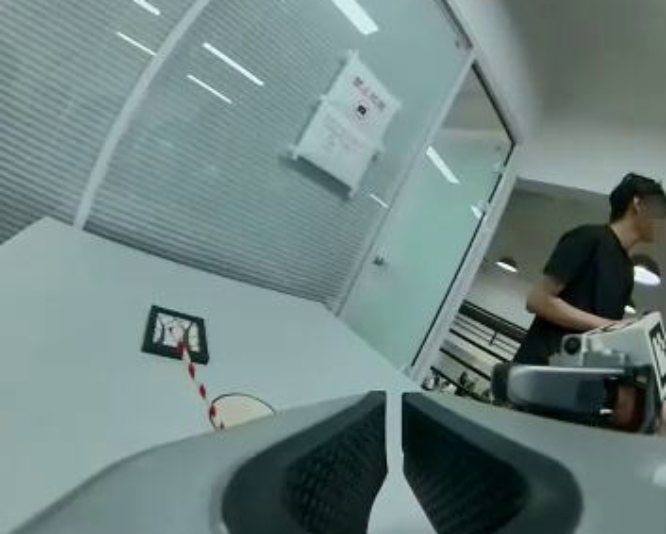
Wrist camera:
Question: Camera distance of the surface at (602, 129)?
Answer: ~146.7 centimetres

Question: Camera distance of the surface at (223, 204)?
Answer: ~98.0 centimetres

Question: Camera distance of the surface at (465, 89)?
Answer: ~144.7 centimetres

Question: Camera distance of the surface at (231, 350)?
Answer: ~57.7 centimetres

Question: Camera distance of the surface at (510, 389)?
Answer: ~15.2 centimetres

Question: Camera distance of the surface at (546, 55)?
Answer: ~162.9 centimetres

